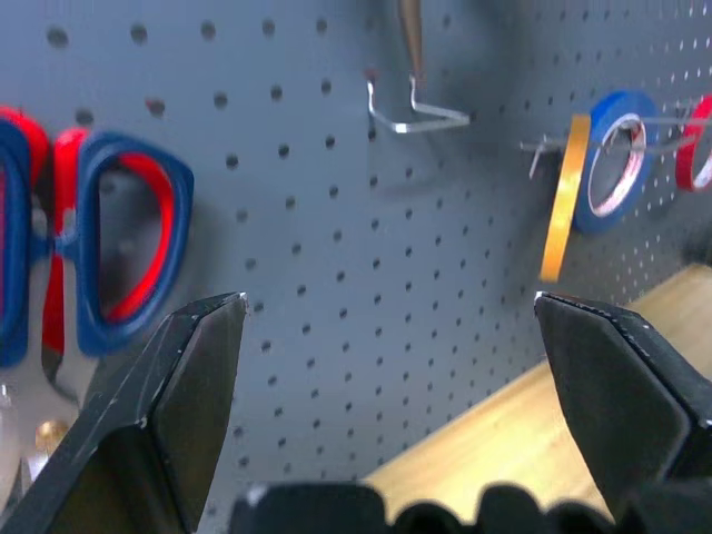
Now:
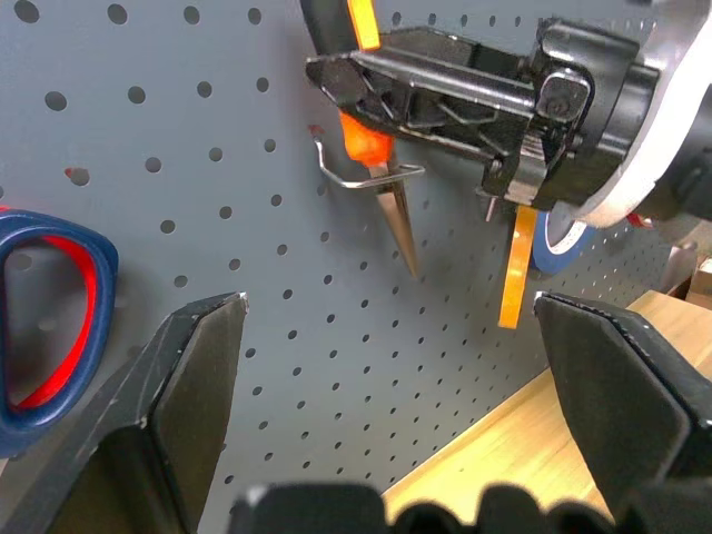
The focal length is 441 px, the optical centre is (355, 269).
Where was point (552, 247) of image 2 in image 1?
[595, 208]
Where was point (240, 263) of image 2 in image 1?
[296, 201]
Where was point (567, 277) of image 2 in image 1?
[608, 242]
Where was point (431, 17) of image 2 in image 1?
out of view
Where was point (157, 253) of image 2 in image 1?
[222, 186]
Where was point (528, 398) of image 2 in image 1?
hidden
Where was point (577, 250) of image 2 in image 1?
[620, 214]
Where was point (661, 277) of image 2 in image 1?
[707, 248]
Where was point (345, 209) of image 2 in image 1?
[394, 155]
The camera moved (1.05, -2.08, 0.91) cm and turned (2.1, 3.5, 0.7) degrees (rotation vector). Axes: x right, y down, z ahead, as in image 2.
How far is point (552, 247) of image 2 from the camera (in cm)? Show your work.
Same point in image 1: (595, 208)
Lens distortion: small
With the camera's turn undone = (595, 208) rotated by (-2.1, -3.5, -0.7) degrees = (560, 223)
Disparity in y = 223 - 247 = -24 px
Pixels from centre = 223 - 269 = -46 px
Depth = (focal length · move down - pixels from centre · move ahead) / disparity = (441 · (-2.08) - (-46) · 0.91) / (-24) = (-917.28 - (-41.86)) / (-24) = -875.42 / (-24) = 36.5 cm
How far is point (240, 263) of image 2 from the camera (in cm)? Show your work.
Same point in image 1: (296, 201)
Lens distortion: small
With the camera's turn undone = (296, 201) rotated by (-2.1, -3.5, -0.7) degrees = (268, 218)
Disparity in y = 218 - 263 = -45 px
Pixels from centre = 218 - 269 = -51 px
Depth = (focal length · move down - pixels from centre · move ahead) / disparity = (441 · (-2.08) - (-51) · 0.91) / (-45) = (-917.28 - (-46.41)) / (-45) = -870.87 / (-45) = 19.4 cm
